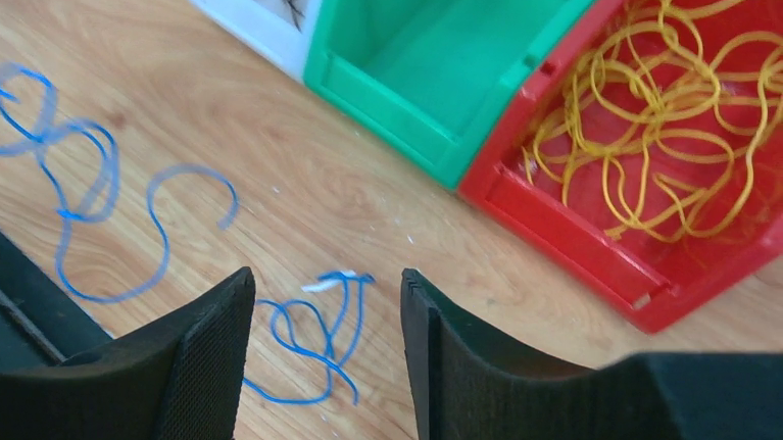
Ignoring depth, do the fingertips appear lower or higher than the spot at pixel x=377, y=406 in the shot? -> higher
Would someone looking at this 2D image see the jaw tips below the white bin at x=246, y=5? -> yes
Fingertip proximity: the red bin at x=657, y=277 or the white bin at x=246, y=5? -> red bin
